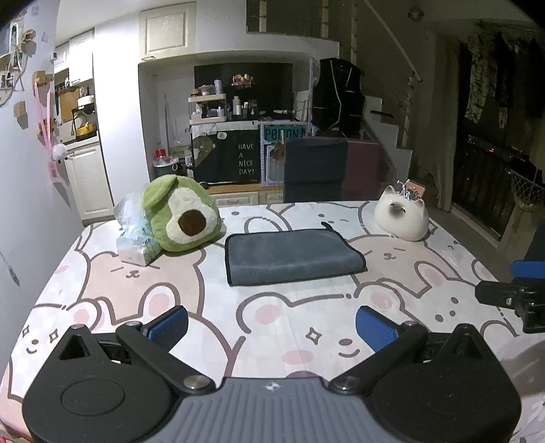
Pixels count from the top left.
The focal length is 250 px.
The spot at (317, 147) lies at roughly 51.7 inches from the camera.
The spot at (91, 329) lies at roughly 15.0 inches from the camera.
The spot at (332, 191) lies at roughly 59.0 inches from the camera.
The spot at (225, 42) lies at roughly 58.1 inches from the camera.
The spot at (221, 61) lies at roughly 74.2 inches from the camera.
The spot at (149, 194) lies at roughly 21.1 inches from the camera.
